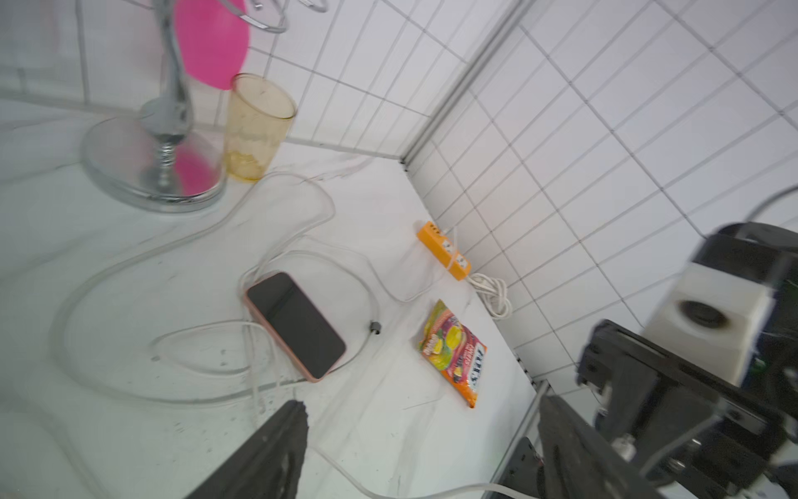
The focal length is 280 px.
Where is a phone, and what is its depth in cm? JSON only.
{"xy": [281, 307], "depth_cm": 37.9}
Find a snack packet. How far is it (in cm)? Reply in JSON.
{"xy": [450, 345], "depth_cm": 52.4}
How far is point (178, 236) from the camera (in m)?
0.359
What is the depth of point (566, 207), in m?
0.631
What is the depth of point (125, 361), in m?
0.272
